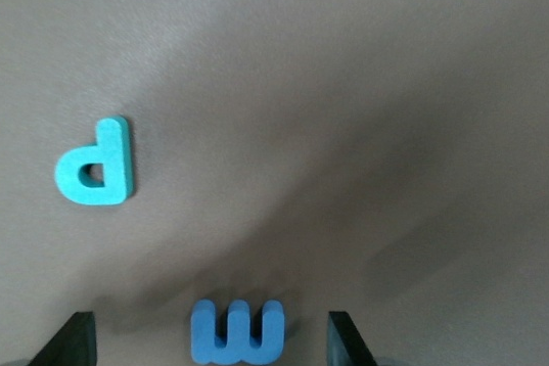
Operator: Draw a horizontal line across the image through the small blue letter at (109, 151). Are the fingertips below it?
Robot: yes
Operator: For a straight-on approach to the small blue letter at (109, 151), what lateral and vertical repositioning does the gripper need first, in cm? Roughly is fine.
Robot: 3 cm left / 7 cm up
